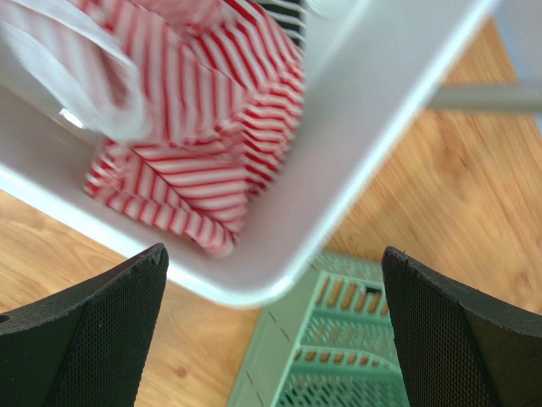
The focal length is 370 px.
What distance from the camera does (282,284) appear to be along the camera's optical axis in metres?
0.247

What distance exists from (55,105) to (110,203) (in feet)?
0.436

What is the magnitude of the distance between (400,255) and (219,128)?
179mm

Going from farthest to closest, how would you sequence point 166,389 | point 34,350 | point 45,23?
point 166,389 > point 45,23 > point 34,350

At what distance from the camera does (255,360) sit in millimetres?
426

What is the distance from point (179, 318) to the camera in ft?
1.345

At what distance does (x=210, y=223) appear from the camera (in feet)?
0.824

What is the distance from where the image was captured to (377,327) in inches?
19.54

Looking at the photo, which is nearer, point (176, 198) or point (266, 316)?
point (176, 198)

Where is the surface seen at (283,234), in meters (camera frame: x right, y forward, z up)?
(0.009, 0.267, -0.022)

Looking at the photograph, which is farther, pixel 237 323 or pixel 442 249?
pixel 442 249

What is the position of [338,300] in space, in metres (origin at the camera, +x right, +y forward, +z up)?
(0.089, 0.479, -0.127)

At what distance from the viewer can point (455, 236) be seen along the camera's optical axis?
0.544 metres

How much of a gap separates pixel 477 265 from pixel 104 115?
0.577 meters

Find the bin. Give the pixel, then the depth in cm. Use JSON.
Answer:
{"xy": [368, 152], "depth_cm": 25.1}

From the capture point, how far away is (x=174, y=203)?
0.247 metres

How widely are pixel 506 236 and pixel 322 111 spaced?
1.464ft

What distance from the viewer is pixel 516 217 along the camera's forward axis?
0.588 m
